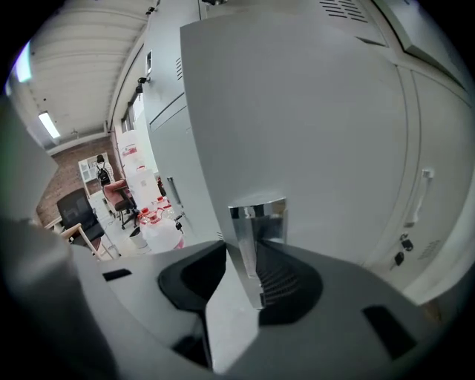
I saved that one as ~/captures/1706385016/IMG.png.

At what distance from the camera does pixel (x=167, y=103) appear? 0.199 m.
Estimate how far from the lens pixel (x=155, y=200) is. 1.136 m.
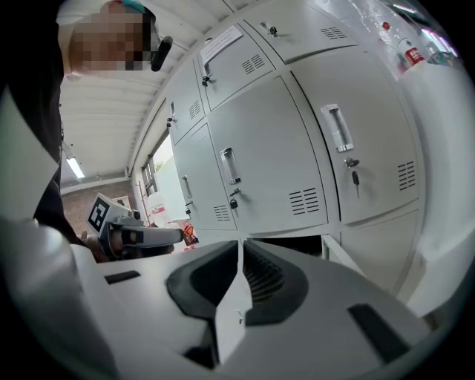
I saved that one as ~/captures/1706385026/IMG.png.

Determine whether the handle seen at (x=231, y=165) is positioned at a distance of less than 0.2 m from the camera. No.
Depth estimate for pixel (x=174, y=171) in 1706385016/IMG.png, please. 0.278 m.
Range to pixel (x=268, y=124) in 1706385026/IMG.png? 0.265 m.
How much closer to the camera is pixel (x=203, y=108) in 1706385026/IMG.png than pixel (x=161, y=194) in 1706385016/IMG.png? 0.873 m.
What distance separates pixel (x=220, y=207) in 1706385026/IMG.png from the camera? 0.415 m.
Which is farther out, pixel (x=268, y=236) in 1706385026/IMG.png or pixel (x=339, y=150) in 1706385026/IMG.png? Pixel (x=268, y=236) in 1706385026/IMG.png.
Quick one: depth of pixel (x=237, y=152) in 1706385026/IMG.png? 0.317 m.
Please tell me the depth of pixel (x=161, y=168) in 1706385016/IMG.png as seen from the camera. 0.308 m.
